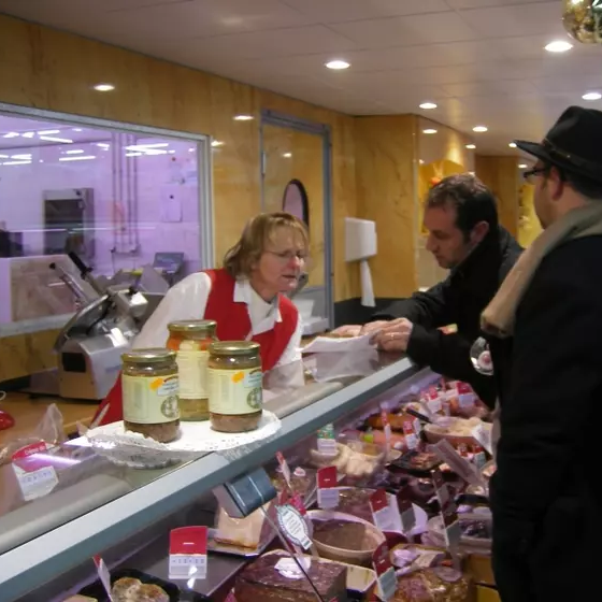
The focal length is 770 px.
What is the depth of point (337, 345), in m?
2.49
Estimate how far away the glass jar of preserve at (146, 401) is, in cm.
139.1
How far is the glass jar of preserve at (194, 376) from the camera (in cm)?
157.0
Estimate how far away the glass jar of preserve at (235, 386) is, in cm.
148.3
